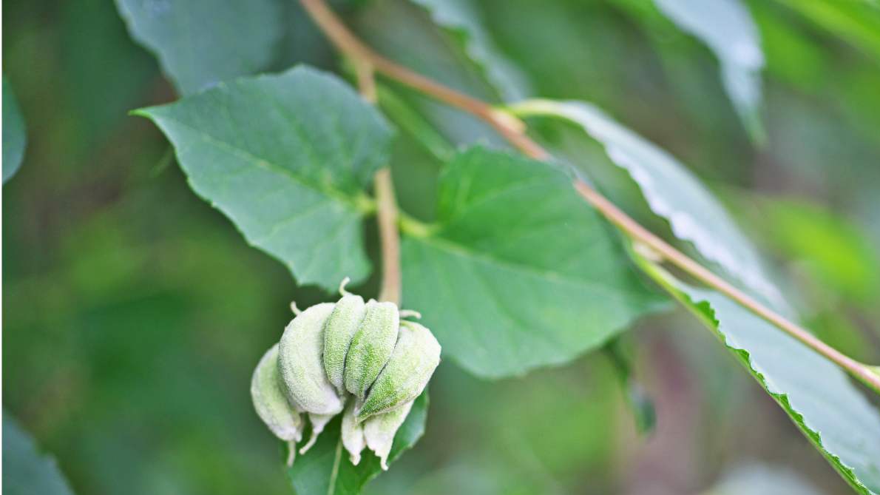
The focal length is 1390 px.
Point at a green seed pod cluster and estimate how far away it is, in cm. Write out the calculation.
Location: (344, 374)
Opposite edges: (254, 403), (438, 343)
Span in the image = √((438 − 254)² + (403 − 343)²) = 194 px
Actual span ≈ 3.7 cm
Depth = focal length × actual span ÷ span in the image = 1390 × 3.7 ÷ 194 = 26.5 cm
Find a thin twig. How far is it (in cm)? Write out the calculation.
Location: (383, 201)
Opposite edges: (362, 58), (396, 302)
Span in the image = √((396 − 362)² + (302 − 58)²) = 246 px
Actual span ≈ 5.5 cm
Depth = focal length × actual span ÷ span in the image = 1390 × 5.5 ÷ 246 = 31.1 cm
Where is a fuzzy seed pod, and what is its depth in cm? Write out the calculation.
Location: (308, 363)
Opposite edges: (303, 311), (312, 411)
Span in the image = √((312 − 303)² + (411 − 311)²) = 100 px
Actual span ≈ 1.9 cm
Depth = focal length × actual span ÷ span in the image = 1390 × 1.9 ÷ 100 = 26.4 cm
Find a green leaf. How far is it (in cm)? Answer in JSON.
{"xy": [830, 428], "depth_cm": 29.8}
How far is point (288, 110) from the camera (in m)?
0.301
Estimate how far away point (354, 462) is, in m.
0.272
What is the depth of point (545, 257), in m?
0.315
